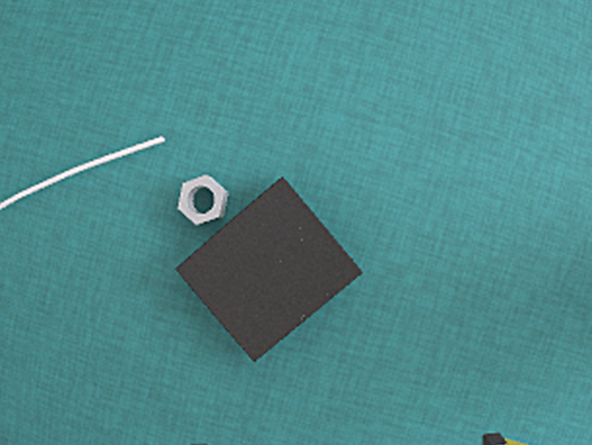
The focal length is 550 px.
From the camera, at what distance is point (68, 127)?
0.421 metres

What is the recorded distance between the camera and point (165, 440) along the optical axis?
0.420 meters

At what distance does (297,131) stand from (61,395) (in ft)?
0.964

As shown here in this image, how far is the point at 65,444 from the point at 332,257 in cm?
28.5

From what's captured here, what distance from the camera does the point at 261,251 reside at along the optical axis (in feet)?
1.268

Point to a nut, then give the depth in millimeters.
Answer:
(189, 205), 403 millimeters

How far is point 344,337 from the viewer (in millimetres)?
412

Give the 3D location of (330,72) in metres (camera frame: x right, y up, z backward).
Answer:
(0.026, 0.115, -0.411)

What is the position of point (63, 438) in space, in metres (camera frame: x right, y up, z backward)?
(-0.205, -0.183, -0.424)

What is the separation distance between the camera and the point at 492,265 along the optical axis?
0.406m

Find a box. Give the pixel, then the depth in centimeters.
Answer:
(268, 269), 38.6 centimeters

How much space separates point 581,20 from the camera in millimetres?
401

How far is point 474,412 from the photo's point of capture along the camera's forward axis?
16.06 inches

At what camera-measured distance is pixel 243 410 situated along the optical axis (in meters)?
0.417
